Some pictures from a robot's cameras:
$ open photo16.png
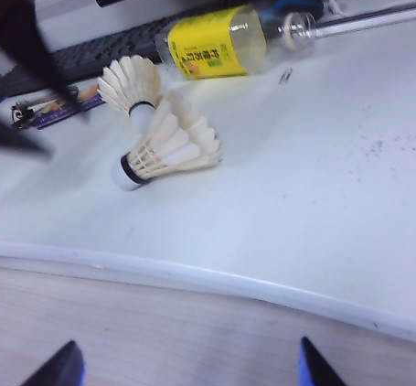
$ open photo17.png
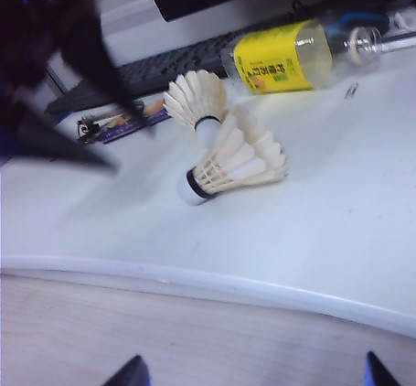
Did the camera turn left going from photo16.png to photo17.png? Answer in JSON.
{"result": "yes"}
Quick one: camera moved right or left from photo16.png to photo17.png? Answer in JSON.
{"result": "left"}
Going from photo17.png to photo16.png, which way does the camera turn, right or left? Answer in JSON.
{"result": "right"}
